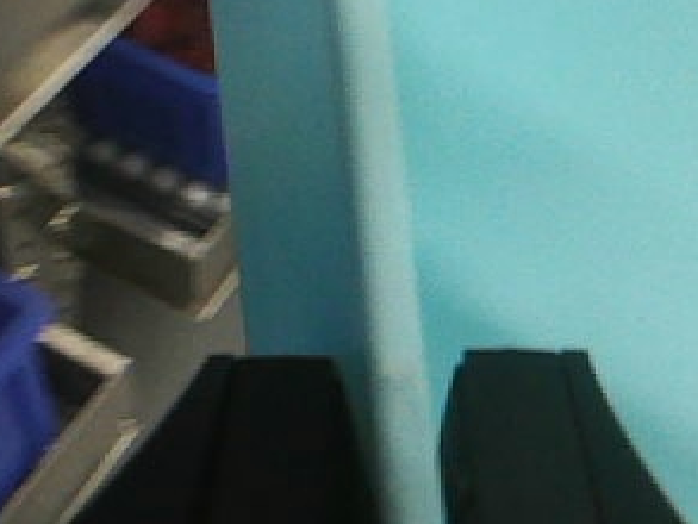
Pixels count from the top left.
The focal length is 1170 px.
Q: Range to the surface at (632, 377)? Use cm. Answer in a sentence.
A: The camera sees the surface at (632, 377) at a depth of 19.4cm.
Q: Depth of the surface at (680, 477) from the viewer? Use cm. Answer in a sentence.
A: The surface at (680, 477) appears at a camera distance of 19.7cm.
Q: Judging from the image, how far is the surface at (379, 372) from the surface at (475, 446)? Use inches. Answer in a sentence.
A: Between the surface at (379, 372) and the surface at (475, 446), the distance is 0.7in.
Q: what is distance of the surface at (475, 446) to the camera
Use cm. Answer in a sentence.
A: The depth of the surface at (475, 446) is 9.2cm.
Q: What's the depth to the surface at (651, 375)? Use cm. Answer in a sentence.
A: Measured from the camera, the surface at (651, 375) is 19.5cm away.
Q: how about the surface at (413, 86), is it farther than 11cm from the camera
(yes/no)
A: Yes
